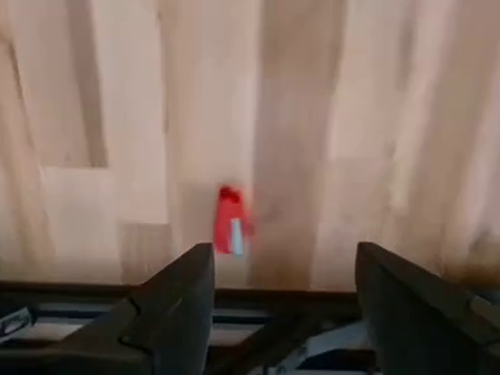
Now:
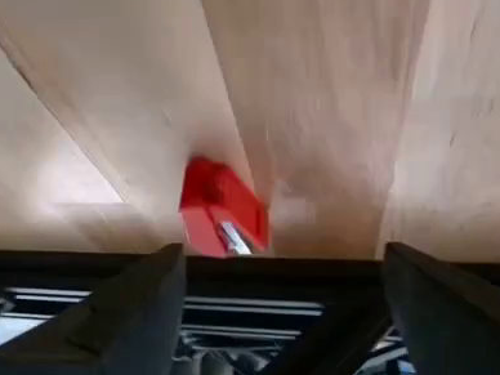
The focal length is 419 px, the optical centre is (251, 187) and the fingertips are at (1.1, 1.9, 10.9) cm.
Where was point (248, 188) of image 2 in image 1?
[246, 212]
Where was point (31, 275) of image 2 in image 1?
[59, 296]
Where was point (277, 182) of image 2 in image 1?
[263, 210]
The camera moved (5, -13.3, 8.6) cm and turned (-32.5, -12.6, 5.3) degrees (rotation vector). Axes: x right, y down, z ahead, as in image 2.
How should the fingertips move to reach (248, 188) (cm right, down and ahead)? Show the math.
In image 1: (246, 212)
Lens distortion: small
With the camera's turn undone = (246, 212) rotated by (32.5, 12.6, -5.3) degrees = (338, -54)
Disparity in y = -54 − 188 = -242 px
Pixels from centre = -54 − 187 = -241 px
Depth = (focal length × move down − pixels from centre × move ahead) ÷ disparity = (419 × (-13.3) − (-241) × 8.6) ÷ (-242) = (-5572.7 − (-2072.6)) ÷ (-242) = -3500.1 ÷ (-242) = 14.5 cm
Right of the camera = (x − centre x) × depth ÷ focal length = (248 − 251) × 14.5 ÷ 419 = -0.1 cm
Down from the camera = (y − centre y) × depth ÷ focal length = (188 − 187) × 14.5 ÷ 419 = 0.0 cm
Offset = (right, down, depth) − fingertips = (-0.1, 0.0, 14.5) − (1.1, 1.9, 10.9) = (-1.2, -1.9, 3.6) cm
Between the fingers? no
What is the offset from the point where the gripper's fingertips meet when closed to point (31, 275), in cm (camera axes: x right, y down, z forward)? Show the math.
In image 1: (59, 296)
Lens distortion: small
With the camera's turn undone = (59, 296) rotated by (32.5, 12.6, -5.3) degrees = (162, 64)
Disparity in y = 64 − 275 = -211 px
Pixels from centre = 64 − 187 = -123 px
Depth = (focal length × move down − pixels from centre × move ahead) ÷ disparity = (419 × (-13.3) − (-123) × 8.6) ÷ (-211) = (-5572.7 − (-1057.8)) ÷ (-211) = -4514.9 ÷ (-211) = 21.4 cm
Right of the camera = (x − centre x) × depth ÷ focal length = (31 − 251) × 21.4 ÷ 419 = -11.2 cm
Down from the camera = (y − centre y) × depth ÷ focal length = (275 − 187) × 21.4 ÷ 419 = 4.5 cm
Offset = (right, down, depth) − fingertips = (-11.2, 4.5, 21.4) − (1.1, 1.9, 10.9) = (-12.3, 2.6, 10.5) cm
Between the fingers? no
